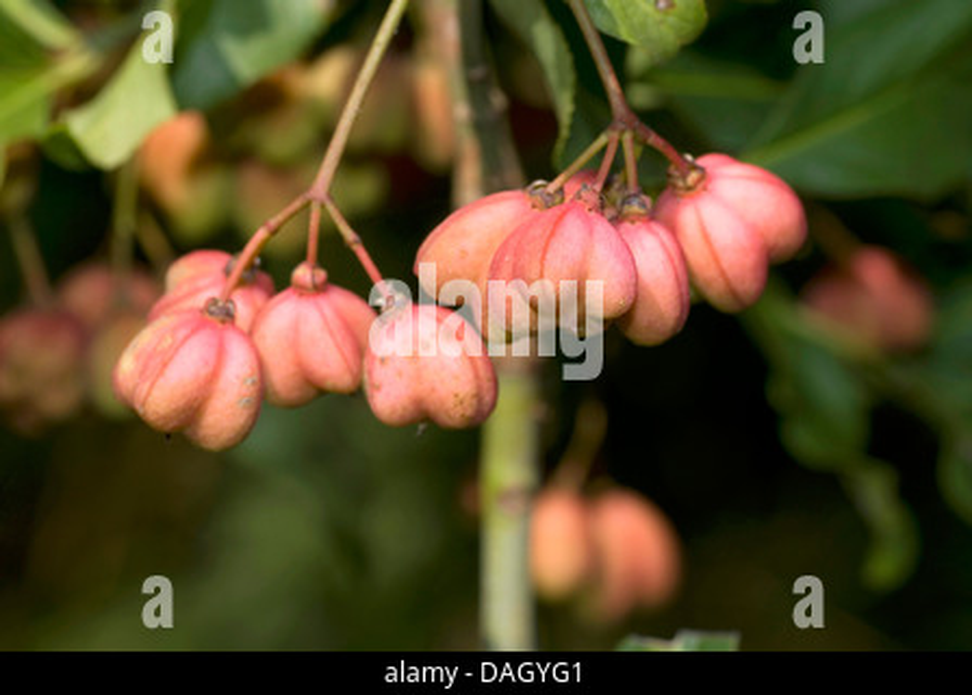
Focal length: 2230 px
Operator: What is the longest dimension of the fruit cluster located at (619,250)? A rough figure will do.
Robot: 3 cm
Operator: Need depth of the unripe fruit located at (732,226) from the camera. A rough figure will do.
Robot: 18 cm
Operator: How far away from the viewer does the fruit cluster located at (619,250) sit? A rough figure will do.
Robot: 18 cm
